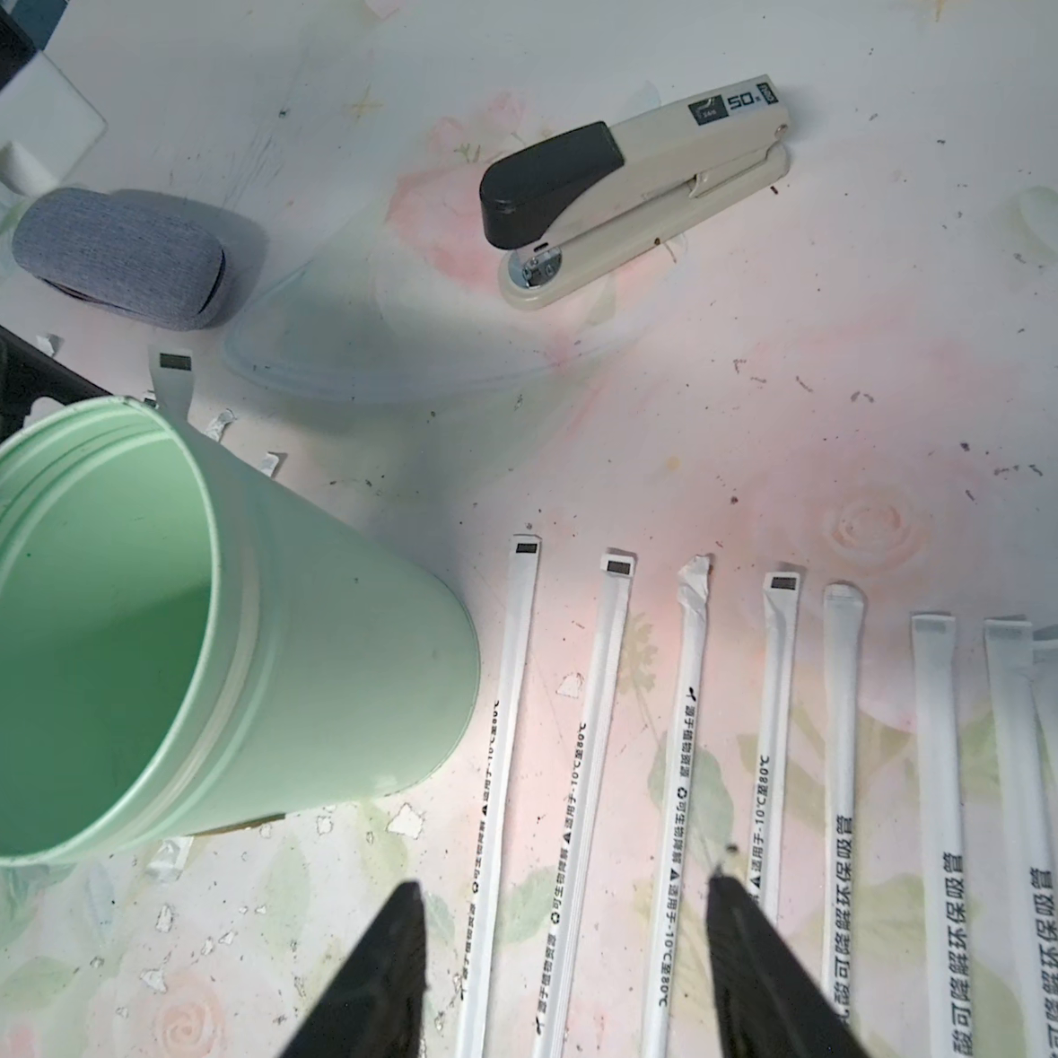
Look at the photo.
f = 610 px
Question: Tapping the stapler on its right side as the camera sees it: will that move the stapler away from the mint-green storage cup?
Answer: No

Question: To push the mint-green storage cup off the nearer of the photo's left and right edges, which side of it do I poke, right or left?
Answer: Right

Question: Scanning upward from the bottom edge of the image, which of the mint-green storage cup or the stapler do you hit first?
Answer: The mint-green storage cup

